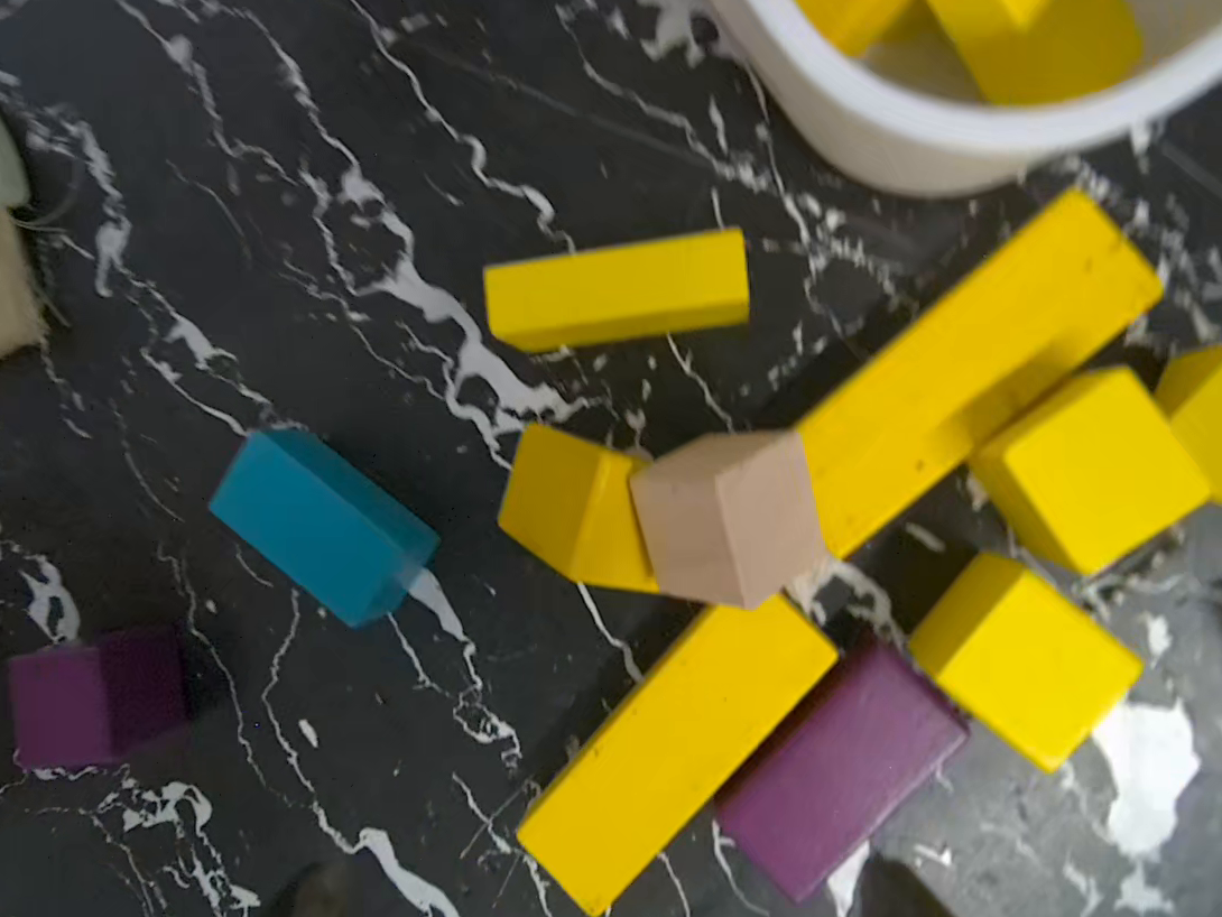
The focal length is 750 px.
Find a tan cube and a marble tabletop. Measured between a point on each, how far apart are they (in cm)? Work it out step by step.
Tan cube: pixel (724, 519), depth ≈ 15.7 cm
Marble tabletop: pixel (252, 112), depth ≈ 21.8 cm
Offset in the image plane ≈ 16.6 cm
Depth offset = 21.8 - 15.7 = 6.1 cm
Straight-line distance = √(offset in the image plane² + depth offset²) = √(16.6² + 6.1²) = 17.7 cm
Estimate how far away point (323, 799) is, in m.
0.221
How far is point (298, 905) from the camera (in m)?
0.083
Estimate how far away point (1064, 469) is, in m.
0.156
